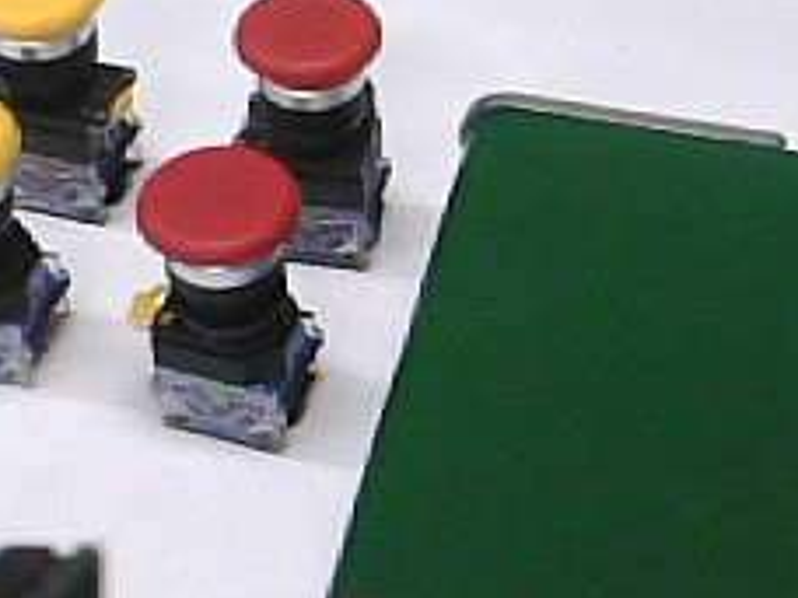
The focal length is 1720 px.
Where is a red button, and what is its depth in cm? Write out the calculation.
Pixel: (222, 204)
Edge pixels: (138, 206), (299, 206)
Size in the image = 299 - 138 = 161 px
Actual size ≈ 3.7 cm
Distance = focal length · actual size / size in the image = 1720 · 3.7 / 161 = 39.5 cm
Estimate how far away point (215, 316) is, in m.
0.412
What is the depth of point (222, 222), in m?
0.396
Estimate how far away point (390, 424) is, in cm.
36.4
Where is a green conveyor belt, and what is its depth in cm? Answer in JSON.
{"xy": [694, 368], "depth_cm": 37.8}
